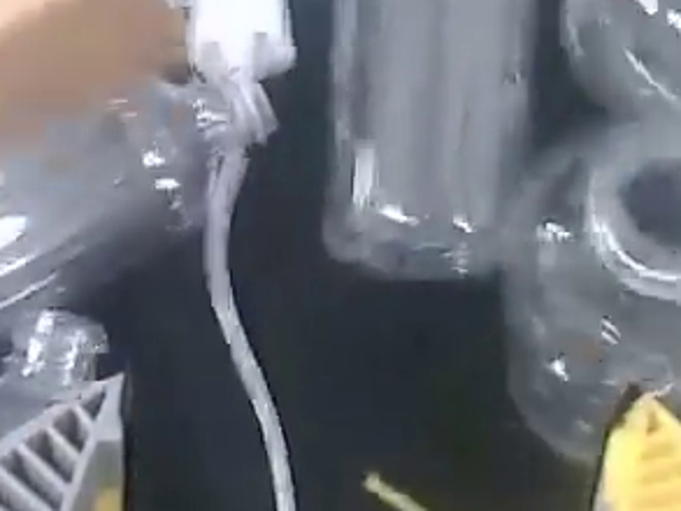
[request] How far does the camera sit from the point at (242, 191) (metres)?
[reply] 0.304 metres
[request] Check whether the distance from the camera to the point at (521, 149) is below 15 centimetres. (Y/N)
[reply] N
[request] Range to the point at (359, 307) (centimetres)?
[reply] 28.1 centimetres
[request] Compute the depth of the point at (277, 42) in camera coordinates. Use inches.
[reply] 12.3 inches
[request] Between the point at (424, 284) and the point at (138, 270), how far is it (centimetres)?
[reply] 8.7 centimetres
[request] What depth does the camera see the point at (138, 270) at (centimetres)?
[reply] 30.7 centimetres
